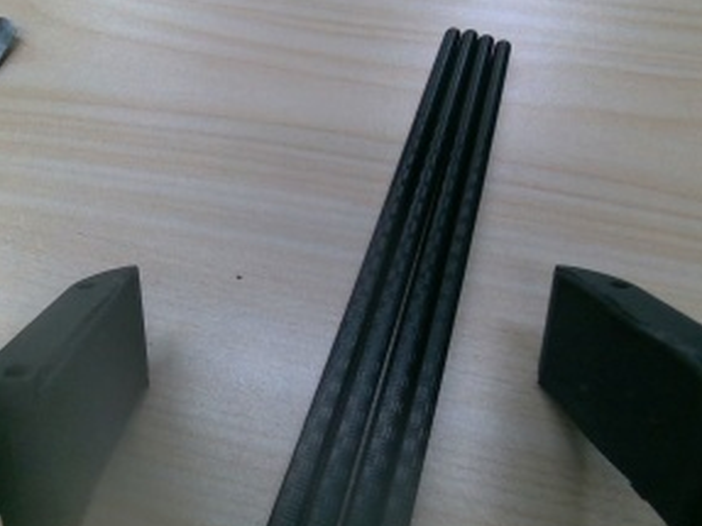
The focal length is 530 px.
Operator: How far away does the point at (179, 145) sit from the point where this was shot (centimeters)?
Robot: 12.9 cm.
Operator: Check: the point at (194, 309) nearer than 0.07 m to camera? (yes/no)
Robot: No.
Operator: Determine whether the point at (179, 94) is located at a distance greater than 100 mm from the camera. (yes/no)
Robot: Yes.
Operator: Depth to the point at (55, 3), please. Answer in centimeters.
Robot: That's 15.1 cm.
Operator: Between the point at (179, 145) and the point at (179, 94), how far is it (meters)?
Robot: 0.018 m
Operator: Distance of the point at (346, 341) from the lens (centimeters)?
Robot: Looks like 10.5 cm.
